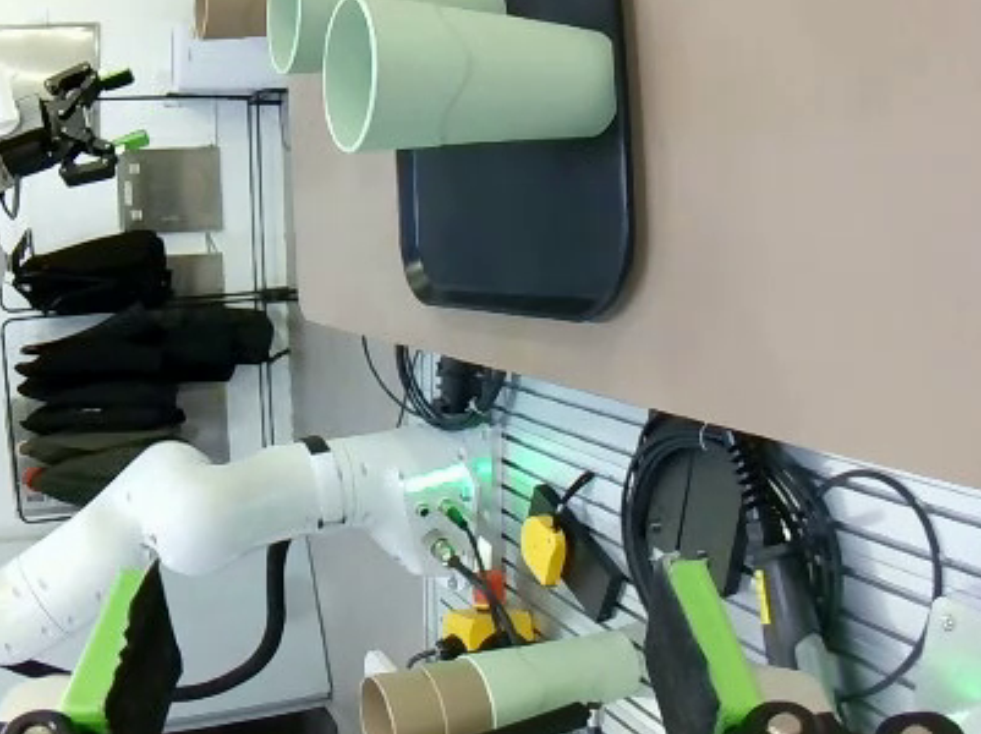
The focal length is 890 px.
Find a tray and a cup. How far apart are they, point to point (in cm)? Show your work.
Tray: at (512, 226), depth ≈ 63.4 cm
Cup: at (419, 77), depth ≈ 43.9 cm
Difference across the image ≈ 9.1 cm
Depth difference = 63.4 - 43.9 = 19.5 cm
Distance = √(difference across the image² + depth difference²) = √(9.1² + 19.5²) = 21.5 cm
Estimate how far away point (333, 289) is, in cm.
103.5
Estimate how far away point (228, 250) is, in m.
4.295
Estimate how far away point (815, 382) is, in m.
0.375
